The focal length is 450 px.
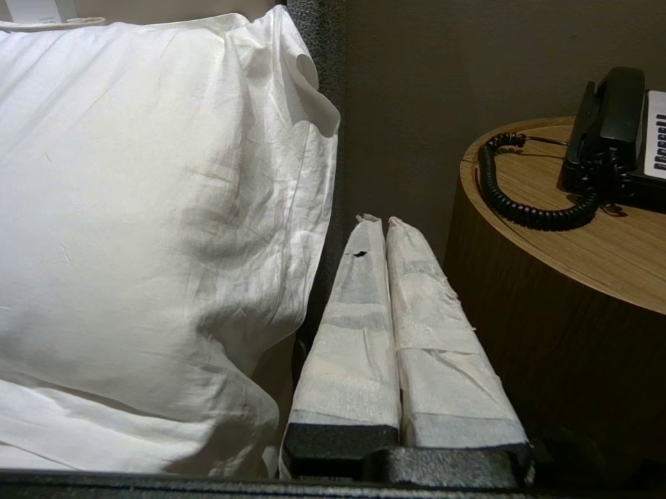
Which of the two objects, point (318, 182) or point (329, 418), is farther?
point (318, 182)

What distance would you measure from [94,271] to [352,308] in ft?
0.73

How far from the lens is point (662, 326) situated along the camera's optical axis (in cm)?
31.0

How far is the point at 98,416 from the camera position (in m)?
0.26

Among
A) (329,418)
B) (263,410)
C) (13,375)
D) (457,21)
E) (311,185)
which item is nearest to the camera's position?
(329,418)

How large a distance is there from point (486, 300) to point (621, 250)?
0.12 metres

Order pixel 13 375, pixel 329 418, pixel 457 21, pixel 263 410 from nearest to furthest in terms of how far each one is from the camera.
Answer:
1. pixel 329 418
2. pixel 13 375
3. pixel 263 410
4. pixel 457 21

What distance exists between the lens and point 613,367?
343 mm

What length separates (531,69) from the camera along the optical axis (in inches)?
25.96

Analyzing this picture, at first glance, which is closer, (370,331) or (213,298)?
(370,331)

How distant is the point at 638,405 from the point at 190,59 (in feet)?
1.54

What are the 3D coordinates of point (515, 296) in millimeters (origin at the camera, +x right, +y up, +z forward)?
(156, -40, 379)

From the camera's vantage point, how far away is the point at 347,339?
87 millimetres

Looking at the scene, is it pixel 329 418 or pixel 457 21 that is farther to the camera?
pixel 457 21

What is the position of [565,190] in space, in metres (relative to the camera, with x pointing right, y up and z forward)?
(0.235, 0.059, 0.447)

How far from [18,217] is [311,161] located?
22.9cm

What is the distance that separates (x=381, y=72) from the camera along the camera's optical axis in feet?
2.24

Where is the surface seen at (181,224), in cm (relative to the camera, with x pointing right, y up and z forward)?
(-9.7, 1.6, 29.3)

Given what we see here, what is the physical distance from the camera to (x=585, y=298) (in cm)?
33.1

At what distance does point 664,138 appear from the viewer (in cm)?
43.5

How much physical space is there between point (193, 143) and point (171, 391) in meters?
0.18

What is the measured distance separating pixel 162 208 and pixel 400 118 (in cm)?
51.7

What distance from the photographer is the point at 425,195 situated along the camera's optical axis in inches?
31.91
